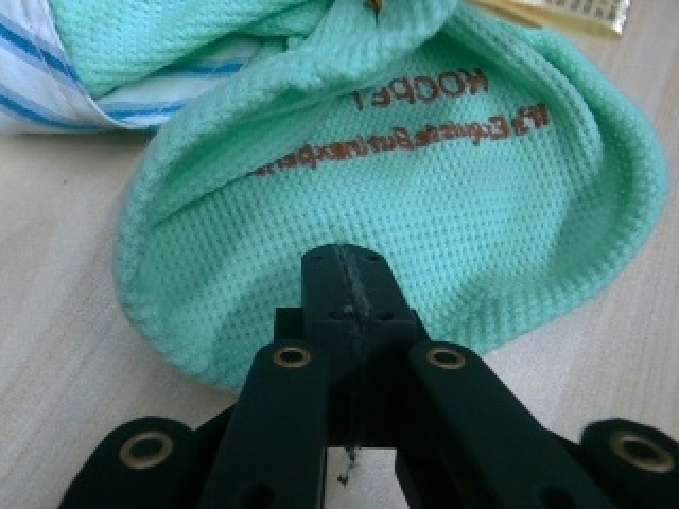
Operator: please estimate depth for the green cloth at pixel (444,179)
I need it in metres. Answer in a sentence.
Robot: The green cloth at pixel (444,179) is at a depth of 0.111 m.
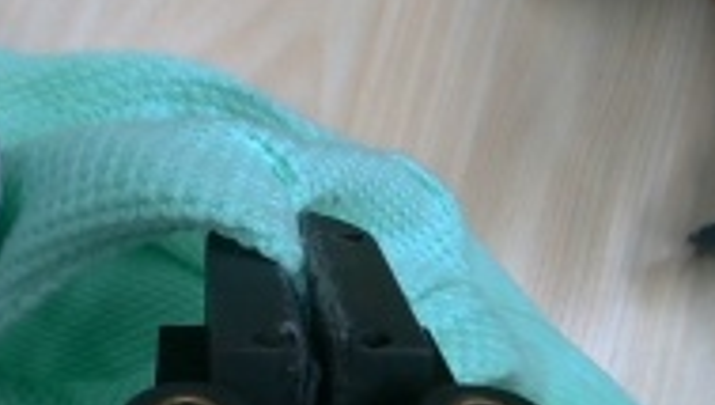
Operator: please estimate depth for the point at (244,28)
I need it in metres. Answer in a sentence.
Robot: The point at (244,28) is at a depth of 0.224 m.
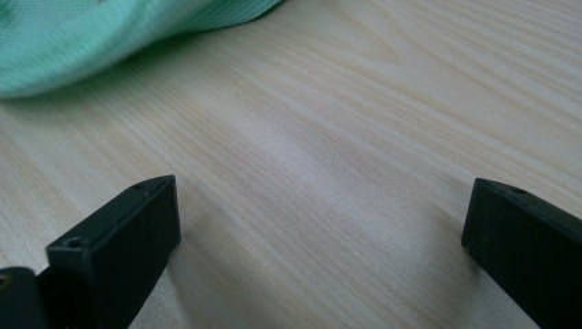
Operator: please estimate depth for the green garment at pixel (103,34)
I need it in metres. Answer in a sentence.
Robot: The green garment at pixel (103,34) is at a depth of 0.114 m.
